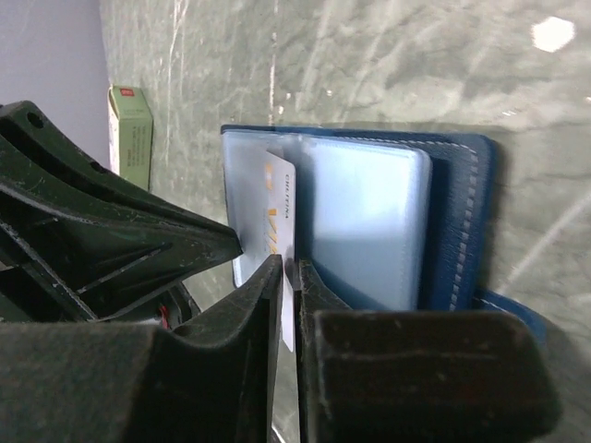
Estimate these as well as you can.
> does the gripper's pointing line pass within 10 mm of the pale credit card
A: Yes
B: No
B
